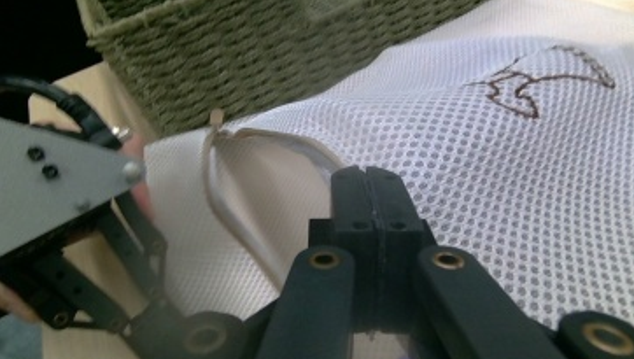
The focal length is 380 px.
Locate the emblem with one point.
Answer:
(543, 77)

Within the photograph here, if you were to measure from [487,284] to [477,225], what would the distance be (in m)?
0.115

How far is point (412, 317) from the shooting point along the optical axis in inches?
3.12

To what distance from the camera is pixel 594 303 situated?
0.151 meters

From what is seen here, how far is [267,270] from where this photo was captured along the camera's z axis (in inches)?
8.58

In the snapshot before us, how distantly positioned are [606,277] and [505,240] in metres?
0.046

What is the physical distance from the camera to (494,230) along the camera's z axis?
17.0 cm

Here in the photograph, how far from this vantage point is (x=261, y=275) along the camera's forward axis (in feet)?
0.716

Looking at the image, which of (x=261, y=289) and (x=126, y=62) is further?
(x=126, y=62)

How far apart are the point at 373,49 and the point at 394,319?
31.0 centimetres

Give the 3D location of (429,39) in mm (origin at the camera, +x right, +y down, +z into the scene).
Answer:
(108, -134, 359)

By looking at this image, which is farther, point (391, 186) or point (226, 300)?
point (226, 300)

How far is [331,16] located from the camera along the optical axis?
31.3cm

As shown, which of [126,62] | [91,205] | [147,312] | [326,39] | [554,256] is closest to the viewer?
[91,205]

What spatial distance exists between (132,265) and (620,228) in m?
0.237

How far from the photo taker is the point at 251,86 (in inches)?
12.38

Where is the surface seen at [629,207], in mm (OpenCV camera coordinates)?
(156, 14, 184)

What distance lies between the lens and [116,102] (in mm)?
419

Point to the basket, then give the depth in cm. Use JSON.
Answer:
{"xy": [263, 35], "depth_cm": 29.6}
